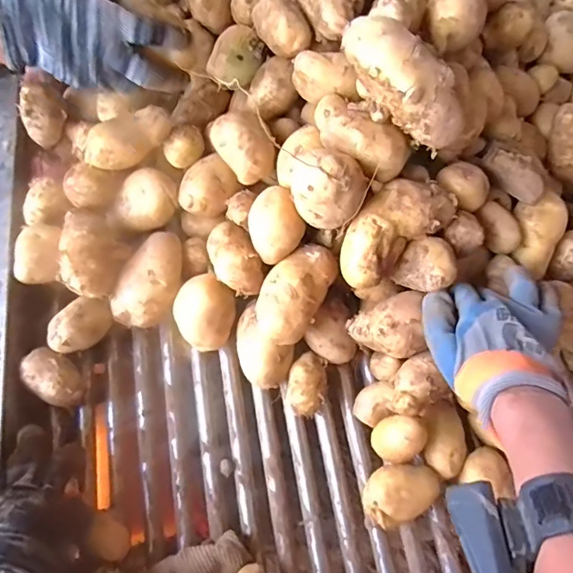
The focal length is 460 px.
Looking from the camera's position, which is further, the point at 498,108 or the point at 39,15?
the point at 498,108

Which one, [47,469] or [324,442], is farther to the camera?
[324,442]

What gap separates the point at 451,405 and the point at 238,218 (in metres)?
0.288

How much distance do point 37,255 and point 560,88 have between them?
669 mm

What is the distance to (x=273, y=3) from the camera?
47.4 cm

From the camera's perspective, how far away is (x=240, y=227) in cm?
49.6

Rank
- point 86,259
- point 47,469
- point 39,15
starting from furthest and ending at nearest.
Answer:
point 86,259
point 47,469
point 39,15

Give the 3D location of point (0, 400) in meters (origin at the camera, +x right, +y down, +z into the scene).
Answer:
(-0.271, 0.108, 0.439)

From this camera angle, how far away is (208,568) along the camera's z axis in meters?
0.414

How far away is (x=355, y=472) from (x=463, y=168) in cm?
33.0

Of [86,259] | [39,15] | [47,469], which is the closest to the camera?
[39,15]

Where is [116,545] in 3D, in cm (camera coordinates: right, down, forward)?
(-15.5, 23.6, 42.2)

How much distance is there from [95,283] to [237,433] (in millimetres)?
214

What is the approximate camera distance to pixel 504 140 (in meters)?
0.532

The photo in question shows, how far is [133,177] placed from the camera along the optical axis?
19.63 inches

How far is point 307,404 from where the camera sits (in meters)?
0.465

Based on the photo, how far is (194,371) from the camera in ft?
1.658

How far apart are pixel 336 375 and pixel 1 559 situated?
33.4cm

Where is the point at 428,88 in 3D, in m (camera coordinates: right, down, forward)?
(0.113, -0.158, 0.370)

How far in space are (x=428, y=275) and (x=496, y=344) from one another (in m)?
0.085

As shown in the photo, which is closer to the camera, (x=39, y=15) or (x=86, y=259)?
(x=39, y=15)

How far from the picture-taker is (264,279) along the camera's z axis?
18.60 inches

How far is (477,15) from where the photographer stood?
418 millimetres
